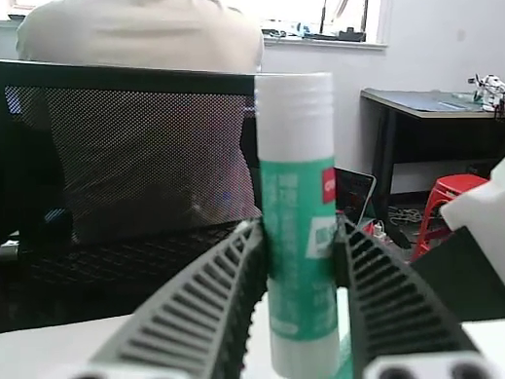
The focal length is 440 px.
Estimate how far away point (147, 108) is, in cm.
61.7
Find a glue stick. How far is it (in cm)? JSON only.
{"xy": [293, 103], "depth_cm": 10.8}
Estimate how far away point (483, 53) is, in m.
2.512
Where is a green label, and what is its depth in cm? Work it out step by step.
Position in the image: (297, 189)
Endpoints: (297, 162), (304, 340)
Size in pixels = √((304 − 297)² + (340 − 162)²) = 178 px
Physical size ≈ 4.9 cm
Depth = focal length × physical size / size in pixels = 440 × 4.9 / 178 = 12.1 cm
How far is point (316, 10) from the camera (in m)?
2.277
